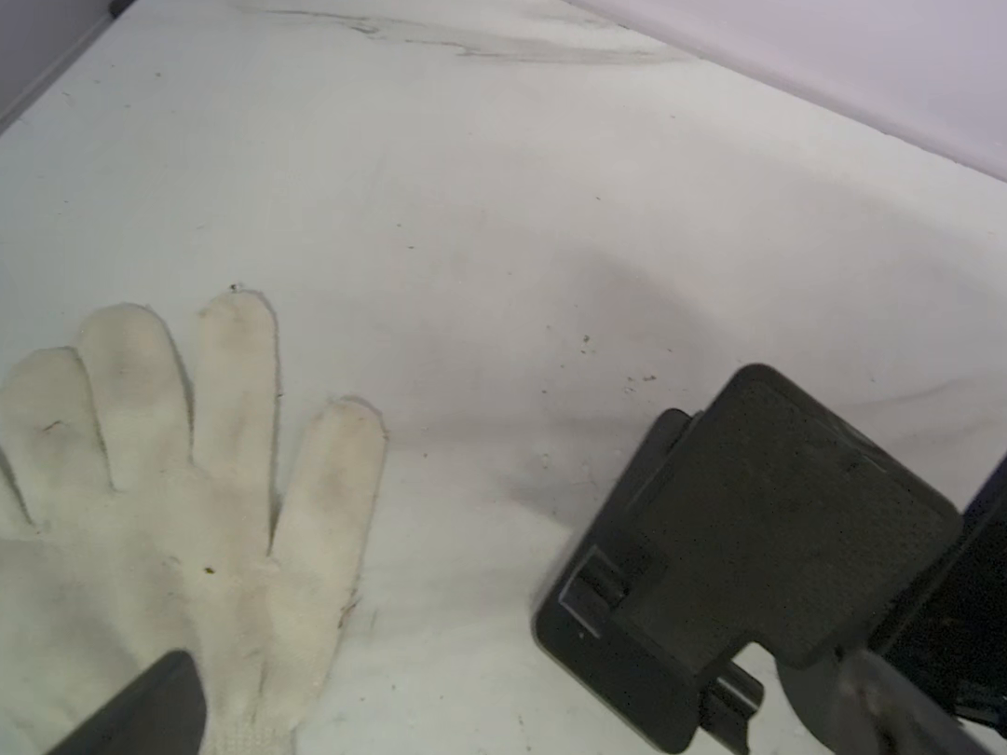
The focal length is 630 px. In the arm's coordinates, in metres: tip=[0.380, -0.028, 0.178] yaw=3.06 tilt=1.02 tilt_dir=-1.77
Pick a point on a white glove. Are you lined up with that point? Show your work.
White glove: pixel (149, 479)
Spot straight below the gripper: (451, 717)
Offset right in the image: about -0.119 m
Offset up in the image: about 0.074 m
Image right, in the arm's axes = (cos(yaw), sin(yaw)) = (cos(3.06), sin(3.06)) = (-0.997, 0.082)
Image up, in the arm's axes = (-sin(yaw), cos(yaw)) = (-0.082, -0.997)
Move = offset right * image right + offset up * image up = -0.119 * (-0.997, 0.082) + 0.074 * (-0.082, -0.997) = (0.113, -0.084) m
New position = tip + move = (0.380, -0.028) + (0.113, -0.084) = (0.493, -0.112) m
Distance to move = sqrt(0.113^2 + (-0.084)^2) = 0.141 m
Lined up (within 0.02 m)? 0.141 >= 0.02, so no
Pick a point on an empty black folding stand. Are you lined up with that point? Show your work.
Empty black folding stand: pixel (740, 556)
Spot straight below the gripper: (451, 717)
Offset right in the image: about 0.076 m
Offset up in the image: about 0.036 m
Image right, in the arm's axes = (cos(yaw), sin(yaw)) = (cos(3.06), sin(3.06)) = (-0.997, 0.082)
Image up, in the arm's axes = (-sin(yaw), cos(yaw)) = (-0.082, -0.997)
Move = offset right * image right + offset up * image up = 0.076 * (-0.997, 0.082) + 0.036 * (-0.082, -0.997) = (-0.079, -0.030) m
New position = tip + move = (0.380, -0.028) + (-0.079, -0.030) = (0.301, -0.058) m
Distance to move = sqrt((-0.079)^2 + (-0.030)^2) = 0.085 m
Lined up (within 0.02 m)? 0.085 >= 0.02, so no
